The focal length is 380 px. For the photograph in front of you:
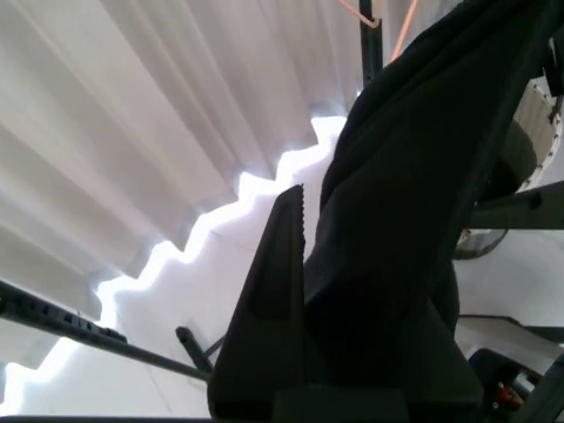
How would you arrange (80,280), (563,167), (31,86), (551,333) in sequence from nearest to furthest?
(551,333), (31,86), (563,167), (80,280)

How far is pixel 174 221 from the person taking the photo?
148.1cm

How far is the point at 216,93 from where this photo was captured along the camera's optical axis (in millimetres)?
1252

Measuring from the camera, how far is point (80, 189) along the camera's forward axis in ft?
4.094

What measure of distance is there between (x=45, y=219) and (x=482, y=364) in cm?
128.9

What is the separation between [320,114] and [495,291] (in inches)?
36.31

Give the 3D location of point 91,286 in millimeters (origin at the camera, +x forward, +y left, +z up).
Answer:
(1406, 700, -273)

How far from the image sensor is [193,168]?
1.426 m

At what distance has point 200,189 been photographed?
1495mm

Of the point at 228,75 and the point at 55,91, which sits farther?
the point at 228,75

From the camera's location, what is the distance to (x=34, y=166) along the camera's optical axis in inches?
44.11

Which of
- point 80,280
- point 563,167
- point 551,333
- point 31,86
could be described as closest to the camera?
point 551,333

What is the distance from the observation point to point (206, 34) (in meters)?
1.132

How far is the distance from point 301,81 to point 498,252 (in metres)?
0.913

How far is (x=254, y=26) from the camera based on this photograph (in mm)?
1206

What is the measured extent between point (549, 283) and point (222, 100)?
112.7 centimetres

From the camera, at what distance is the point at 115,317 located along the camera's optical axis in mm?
1320

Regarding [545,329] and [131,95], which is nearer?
[545,329]

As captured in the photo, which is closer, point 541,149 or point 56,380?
point 541,149

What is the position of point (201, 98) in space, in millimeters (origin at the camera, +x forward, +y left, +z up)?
(1258, 264, 371)

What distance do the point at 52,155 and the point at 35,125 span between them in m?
0.113

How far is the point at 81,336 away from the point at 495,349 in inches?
31.53

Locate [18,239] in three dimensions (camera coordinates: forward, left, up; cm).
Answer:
(122.6, 84.3, -8.8)
